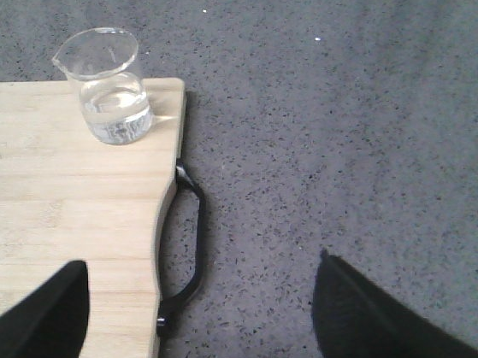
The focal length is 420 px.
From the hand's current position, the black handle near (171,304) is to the left.
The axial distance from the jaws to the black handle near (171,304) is 7.9 cm.
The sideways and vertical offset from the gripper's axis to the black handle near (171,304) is 1.8 cm left and 6.7 cm down.
